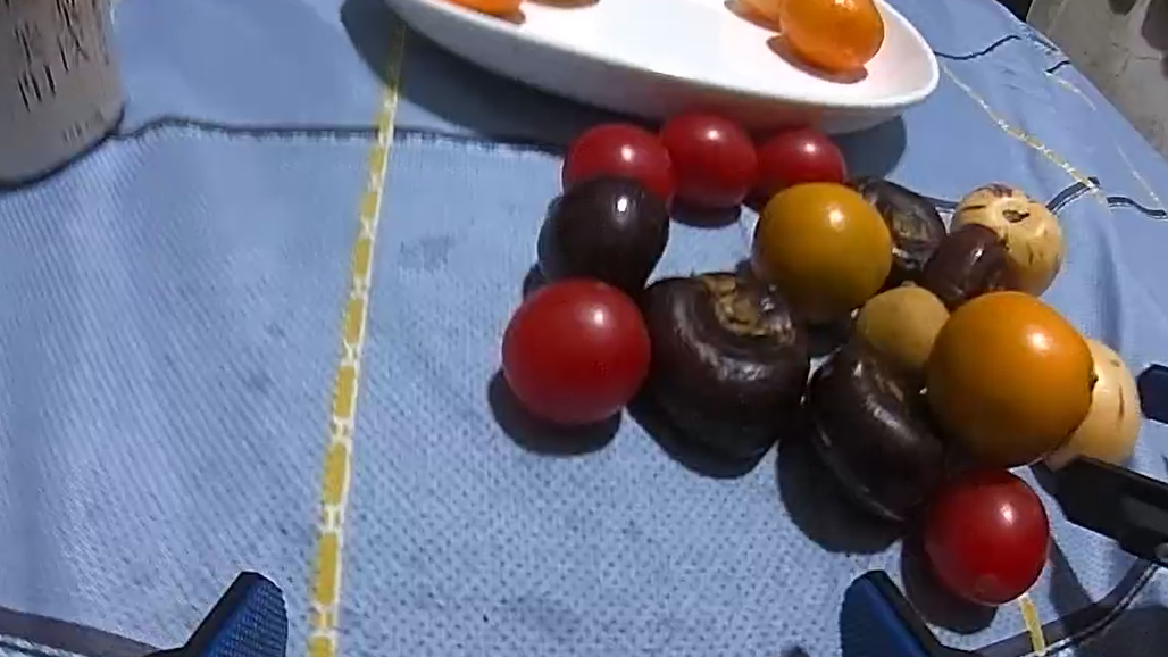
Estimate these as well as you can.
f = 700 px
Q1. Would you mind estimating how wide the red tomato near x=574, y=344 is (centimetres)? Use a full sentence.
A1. The width across the red tomato near x=574, y=344 works out to 2.9 centimetres.

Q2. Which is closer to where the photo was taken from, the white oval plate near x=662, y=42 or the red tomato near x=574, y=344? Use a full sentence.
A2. Between the white oval plate near x=662, y=42 and the red tomato near x=574, y=344, the lens is nearest to the red tomato.

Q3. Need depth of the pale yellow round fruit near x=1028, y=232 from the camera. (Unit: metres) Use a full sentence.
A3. The pale yellow round fruit near x=1028, y=232 sits 0.180 metres from the camera.

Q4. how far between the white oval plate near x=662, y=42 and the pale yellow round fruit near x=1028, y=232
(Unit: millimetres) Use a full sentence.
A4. From the white oval plate near x=662, y=42 to the pale yellow round fruit near x=1028, y=232 it is 164 millimetres.

